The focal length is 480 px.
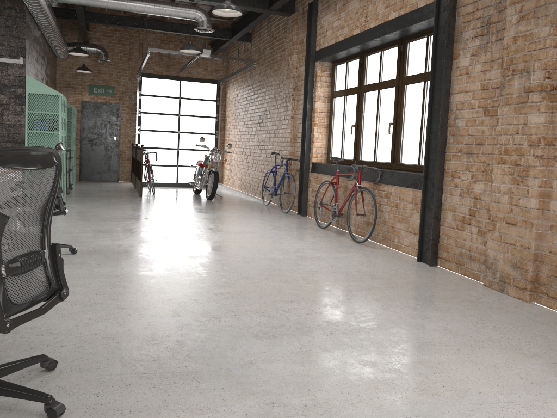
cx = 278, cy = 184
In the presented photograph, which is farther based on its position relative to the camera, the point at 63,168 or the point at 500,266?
the point at 63,168

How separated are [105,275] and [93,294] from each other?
515mm

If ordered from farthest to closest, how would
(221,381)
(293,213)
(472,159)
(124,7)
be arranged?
(293,213)
(124,7)
(472,159)
(221,381)

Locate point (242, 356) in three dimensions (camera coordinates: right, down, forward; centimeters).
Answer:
(-19, 92, 259)

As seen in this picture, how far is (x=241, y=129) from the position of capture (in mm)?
12105

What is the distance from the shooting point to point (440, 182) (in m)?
4.85

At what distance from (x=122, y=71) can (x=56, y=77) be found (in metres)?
1.64

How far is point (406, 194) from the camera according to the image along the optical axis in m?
5.45

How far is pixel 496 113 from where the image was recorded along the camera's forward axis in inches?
166

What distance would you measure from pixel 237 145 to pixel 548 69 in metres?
9.27

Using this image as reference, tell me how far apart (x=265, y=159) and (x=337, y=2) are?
155 inches

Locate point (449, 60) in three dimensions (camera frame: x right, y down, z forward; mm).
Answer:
(1690, -1223, 4758)

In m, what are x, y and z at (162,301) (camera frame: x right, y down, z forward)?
(-0.82, 0.83, 3.41)

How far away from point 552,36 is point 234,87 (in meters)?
9.94

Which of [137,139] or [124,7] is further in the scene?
[137,139]

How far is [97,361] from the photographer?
245 cm

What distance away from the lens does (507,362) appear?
267 cm

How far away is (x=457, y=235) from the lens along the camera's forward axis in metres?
4.65

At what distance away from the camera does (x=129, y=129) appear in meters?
13.1

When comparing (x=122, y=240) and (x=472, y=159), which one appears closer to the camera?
(x=472, y=159)

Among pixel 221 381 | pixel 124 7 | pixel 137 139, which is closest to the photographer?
pixel 221 381

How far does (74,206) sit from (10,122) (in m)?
1.64

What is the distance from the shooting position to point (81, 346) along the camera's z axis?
103 inches
